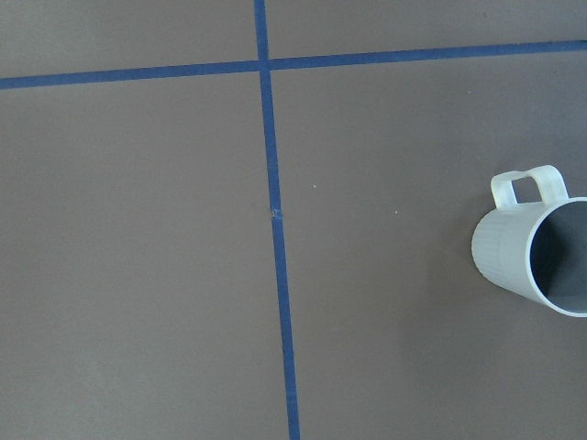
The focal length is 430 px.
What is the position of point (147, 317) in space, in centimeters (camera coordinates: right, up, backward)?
(-13.4, -8.7, -38.9)

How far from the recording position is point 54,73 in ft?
1.257

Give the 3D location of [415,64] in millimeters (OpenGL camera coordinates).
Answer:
(111, 144, -389)

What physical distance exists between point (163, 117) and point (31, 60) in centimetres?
12.9

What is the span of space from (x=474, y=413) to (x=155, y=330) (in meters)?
0.305

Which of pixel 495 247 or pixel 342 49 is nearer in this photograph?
pixel 495 247

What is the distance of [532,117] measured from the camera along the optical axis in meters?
0.392

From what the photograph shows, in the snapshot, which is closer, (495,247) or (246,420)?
(495,247)

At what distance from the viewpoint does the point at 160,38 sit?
38.4cm

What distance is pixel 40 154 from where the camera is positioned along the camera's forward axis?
1.261 feet

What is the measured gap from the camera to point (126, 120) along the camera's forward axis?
38.5 cm

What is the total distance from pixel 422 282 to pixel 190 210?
22.3cm

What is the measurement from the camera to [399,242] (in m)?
0.392

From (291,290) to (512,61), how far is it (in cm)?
29.2

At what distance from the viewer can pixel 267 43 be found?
0.386 metres

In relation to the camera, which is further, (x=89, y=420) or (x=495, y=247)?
(x=89, y=420)

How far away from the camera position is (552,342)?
0.396m

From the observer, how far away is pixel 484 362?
1.297 ft

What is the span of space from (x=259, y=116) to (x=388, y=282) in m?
0.192

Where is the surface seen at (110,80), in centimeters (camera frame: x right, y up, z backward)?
(-16.5, 12.8, -38.4)

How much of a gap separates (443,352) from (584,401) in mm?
143
